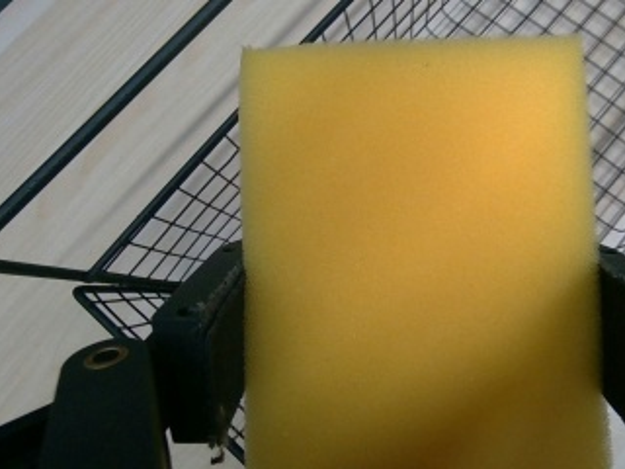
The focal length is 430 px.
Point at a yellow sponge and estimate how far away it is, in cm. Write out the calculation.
Pixel: (422, 327)
Opposite edges: (245, 259), (594, 252)
Apparent size = √((594 − 245)² + (259 − 252)²) = 349 px
Physical size ≈ 6.7 cm
Distance = focal length × physical size ÷ apparent size = 430 × 6.7 ÷ 349 = 8.3 cm
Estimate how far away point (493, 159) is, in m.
0.080
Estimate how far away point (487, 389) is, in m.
0.079
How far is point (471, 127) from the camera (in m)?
0.080
